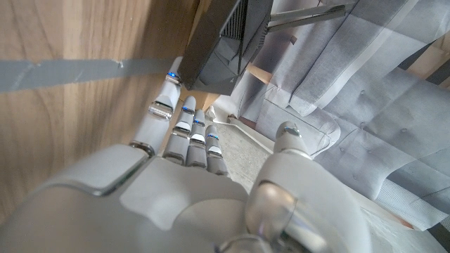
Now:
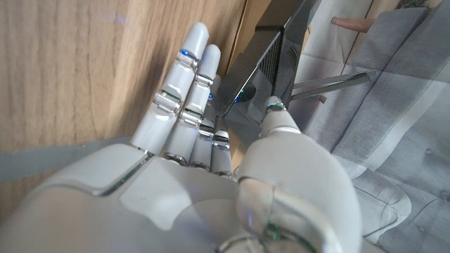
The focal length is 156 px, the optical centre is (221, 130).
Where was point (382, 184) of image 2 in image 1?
[325, 119]
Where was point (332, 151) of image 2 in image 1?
[293, 92]
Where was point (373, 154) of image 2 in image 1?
[324, 95]
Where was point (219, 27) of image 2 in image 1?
out of view
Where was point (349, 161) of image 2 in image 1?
[305, 101]
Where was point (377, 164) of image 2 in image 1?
[325, 103]
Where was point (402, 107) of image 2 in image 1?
[355, 53]
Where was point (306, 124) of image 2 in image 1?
[276, 65]
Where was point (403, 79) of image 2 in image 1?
[363, 24]
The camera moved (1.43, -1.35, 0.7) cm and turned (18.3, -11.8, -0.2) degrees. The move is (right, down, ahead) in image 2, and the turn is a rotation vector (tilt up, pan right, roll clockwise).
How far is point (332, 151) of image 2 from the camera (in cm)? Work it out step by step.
In image 1: (293, 92)
Lens distortion: small
Corrected for the turn = (293, 92) rotated by (-18.3, 11.8, 0.2) degrees = (334, 142)
Shift in y = 142 - 151 = -9 px, too small to triangulate
Depth: about 49.1 cm
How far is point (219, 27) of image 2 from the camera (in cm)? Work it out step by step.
In image 1: out of view, so can't triangulate
Depth: about 19.1 cm
